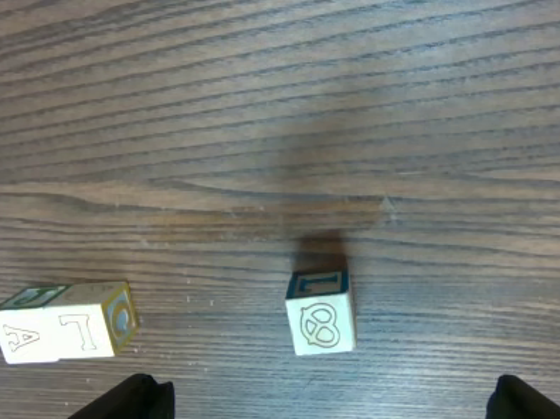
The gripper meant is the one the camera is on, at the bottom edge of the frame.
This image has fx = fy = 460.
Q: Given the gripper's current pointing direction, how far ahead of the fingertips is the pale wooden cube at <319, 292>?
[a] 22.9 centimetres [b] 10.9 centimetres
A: b
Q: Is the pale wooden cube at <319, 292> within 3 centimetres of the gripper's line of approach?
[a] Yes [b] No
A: b
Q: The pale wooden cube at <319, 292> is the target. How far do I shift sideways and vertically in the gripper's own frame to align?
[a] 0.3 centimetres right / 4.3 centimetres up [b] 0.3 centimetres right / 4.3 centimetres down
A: b
